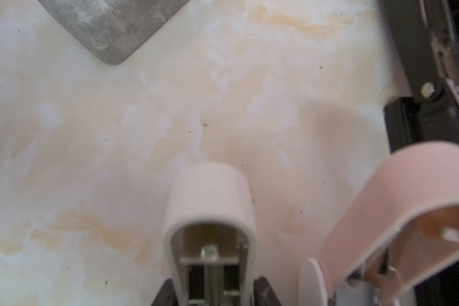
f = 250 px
<question>My fingers vs the stapler at 428,26: how far apart, left to right?
A: left 10.1 centimetres
B: right 10.1 centimetres</question>
<answer>B: right 10.1 centimetres</answer>
<question>In the wrist camera image, does the gripper need to move up or down to point straight at the stapler at 428,26?
A: down
B: up</question>
<answer>B: up</answer>
<question>gripper pushed 3 centimetres where it points... still short of the stapler at 428,26?
A: No
B: Yes</question>
<answer>B: Yes</answer>
